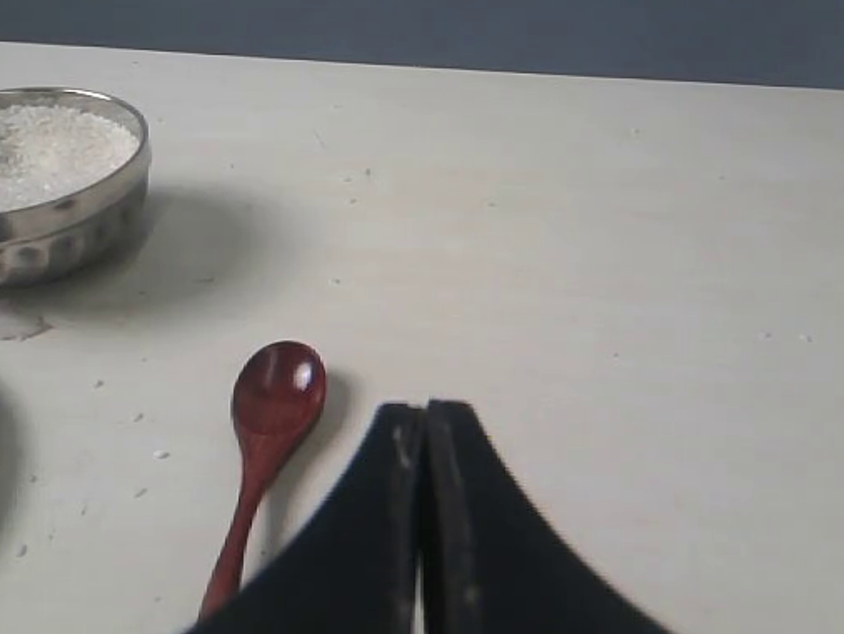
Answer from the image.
If this image is rotated 90 degrees clockwise, would the spoon at (271, 406) end up below or above the gripper?
above
If this photo were printed on thin paper and viewed from the back against a light, which side would the spoon at (271, 406) be on, left or right?
right
Would the bowl at (25, 229) have to move rightward in the picture to reach its centre?
yes
Using clock directions with 12 straight ahead, is the bowl at (25, 229) nearer 3 o'clock or 9 o'clock for someone in front of the camera facing it?
3 o'clock
